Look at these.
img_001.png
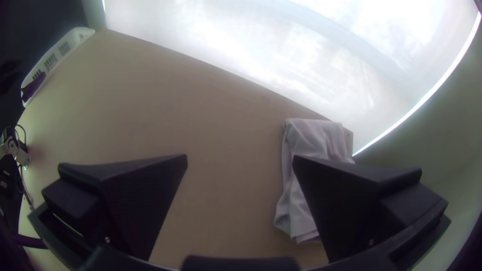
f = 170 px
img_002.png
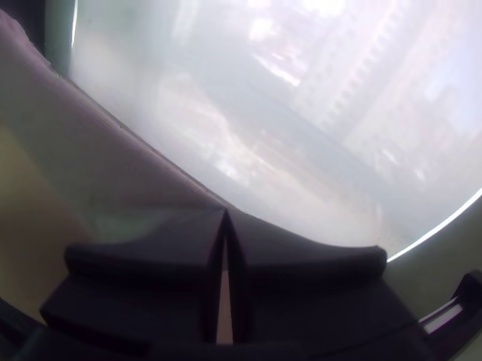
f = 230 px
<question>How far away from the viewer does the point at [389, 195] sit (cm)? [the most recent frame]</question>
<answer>roughly 63.1cm</answer>
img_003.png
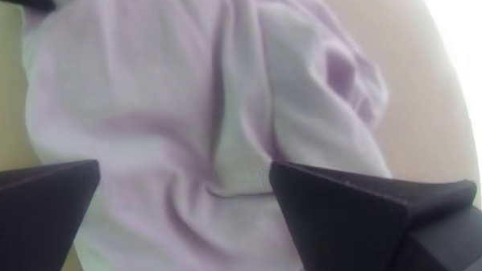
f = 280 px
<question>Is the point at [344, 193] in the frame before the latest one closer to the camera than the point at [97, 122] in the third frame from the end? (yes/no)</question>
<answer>no</answer>
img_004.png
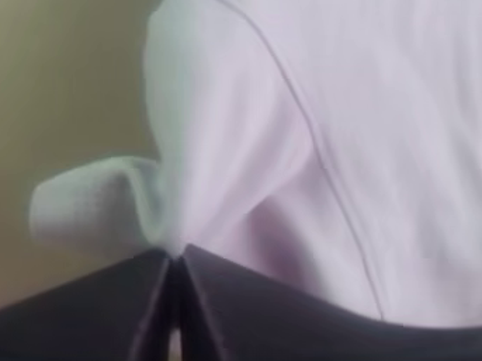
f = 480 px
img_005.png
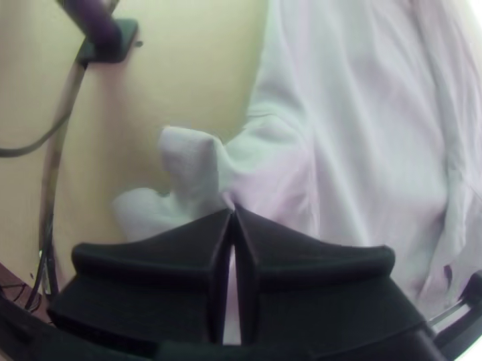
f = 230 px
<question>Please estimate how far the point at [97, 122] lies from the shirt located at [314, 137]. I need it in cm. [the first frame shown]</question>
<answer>roughly 59.6cm</answer>
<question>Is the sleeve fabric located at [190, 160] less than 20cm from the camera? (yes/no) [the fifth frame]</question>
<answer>yes</answer>
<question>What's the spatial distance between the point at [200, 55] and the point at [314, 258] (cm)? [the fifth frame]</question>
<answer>roughly 16.9cm</answer>
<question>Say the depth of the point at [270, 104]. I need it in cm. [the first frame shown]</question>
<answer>roughly 47.7cm</answer>
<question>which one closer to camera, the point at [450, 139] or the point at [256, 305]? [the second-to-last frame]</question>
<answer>the point at [256, 305]</answer>
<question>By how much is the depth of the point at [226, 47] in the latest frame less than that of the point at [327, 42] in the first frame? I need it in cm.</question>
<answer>33.4cm</answer>
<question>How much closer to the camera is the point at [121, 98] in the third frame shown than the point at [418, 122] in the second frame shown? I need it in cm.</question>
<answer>34.4cm</answer>
